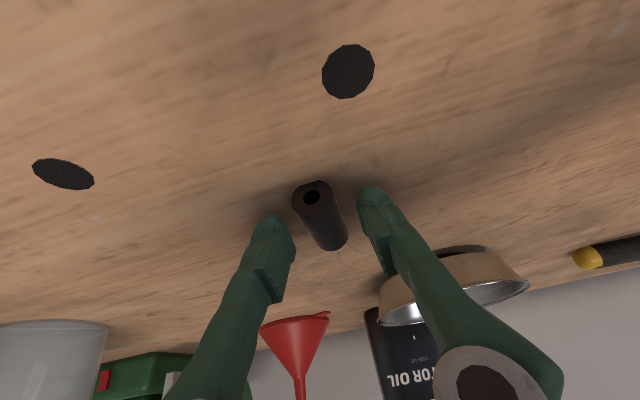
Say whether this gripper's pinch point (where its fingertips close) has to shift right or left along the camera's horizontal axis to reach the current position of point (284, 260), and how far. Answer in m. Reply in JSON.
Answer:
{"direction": "left", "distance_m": 0.020}

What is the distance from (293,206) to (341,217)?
3.0 centimetres

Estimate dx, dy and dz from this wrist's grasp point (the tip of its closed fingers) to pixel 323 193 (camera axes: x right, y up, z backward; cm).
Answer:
(0.0, 1.7, 1.3)

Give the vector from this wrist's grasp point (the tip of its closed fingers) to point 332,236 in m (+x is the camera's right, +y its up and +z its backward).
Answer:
(0.005, -0.007, -0.002)

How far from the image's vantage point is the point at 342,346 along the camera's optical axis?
53.8cm

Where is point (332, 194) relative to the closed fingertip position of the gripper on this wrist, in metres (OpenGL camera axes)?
(0.004, 0.016, 0.015)

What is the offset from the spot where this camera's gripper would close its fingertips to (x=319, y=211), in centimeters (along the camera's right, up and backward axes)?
(-0.2, 0.8, 1.8)

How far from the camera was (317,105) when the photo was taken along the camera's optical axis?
0.307 feet

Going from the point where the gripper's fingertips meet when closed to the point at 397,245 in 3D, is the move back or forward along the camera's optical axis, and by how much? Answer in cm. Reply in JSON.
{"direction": "back", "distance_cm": 4.5}

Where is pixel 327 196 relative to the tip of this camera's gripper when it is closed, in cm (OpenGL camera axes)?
(0.2, 1.5, 1.5)

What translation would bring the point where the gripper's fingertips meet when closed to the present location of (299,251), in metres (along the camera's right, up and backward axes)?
(-0.018, -0.027, -0.056)

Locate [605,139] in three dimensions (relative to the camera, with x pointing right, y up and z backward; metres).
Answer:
(0.160, 0.034, -0.138)

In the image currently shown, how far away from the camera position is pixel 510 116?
11.3 centimetres

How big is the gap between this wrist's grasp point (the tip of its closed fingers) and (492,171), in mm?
105

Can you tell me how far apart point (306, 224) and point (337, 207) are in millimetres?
18

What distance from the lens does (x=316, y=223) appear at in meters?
0.123

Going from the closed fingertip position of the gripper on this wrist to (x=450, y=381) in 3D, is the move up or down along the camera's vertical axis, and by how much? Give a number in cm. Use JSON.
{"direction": "down", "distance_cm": 2.2}

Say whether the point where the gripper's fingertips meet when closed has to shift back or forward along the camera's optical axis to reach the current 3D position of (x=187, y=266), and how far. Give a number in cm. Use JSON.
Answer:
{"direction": "forward", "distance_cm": 4.7}

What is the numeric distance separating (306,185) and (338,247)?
0.046m

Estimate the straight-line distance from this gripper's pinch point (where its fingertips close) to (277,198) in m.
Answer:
0.029
